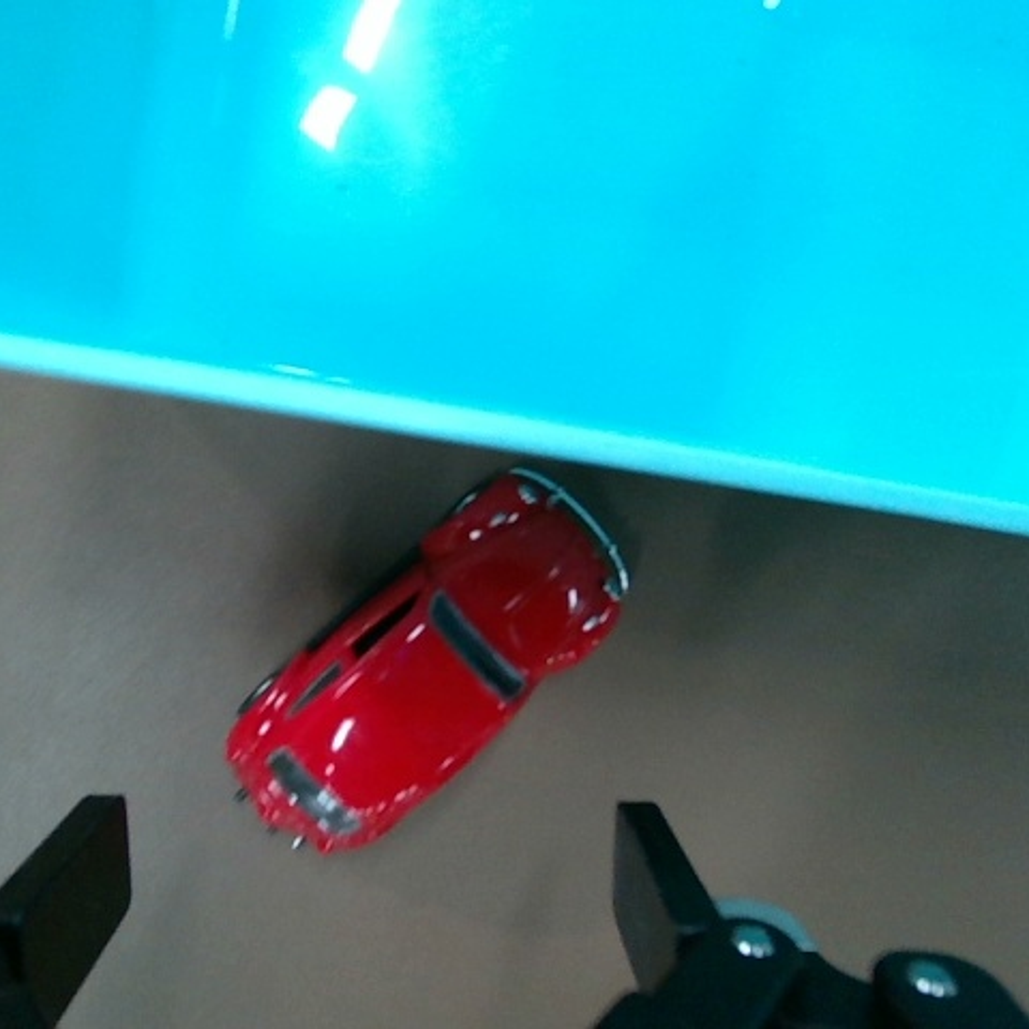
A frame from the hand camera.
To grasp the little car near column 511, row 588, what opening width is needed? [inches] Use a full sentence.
For the little car near column 511, row 588, the width is 1.8in.
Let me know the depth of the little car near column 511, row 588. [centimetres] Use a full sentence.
The camera is separated from the little car near column 511, row 588 by 19.7cm.
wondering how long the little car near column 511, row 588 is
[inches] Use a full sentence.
Tip to tip, the little car near column 511, row 588 measures about 4.3in.
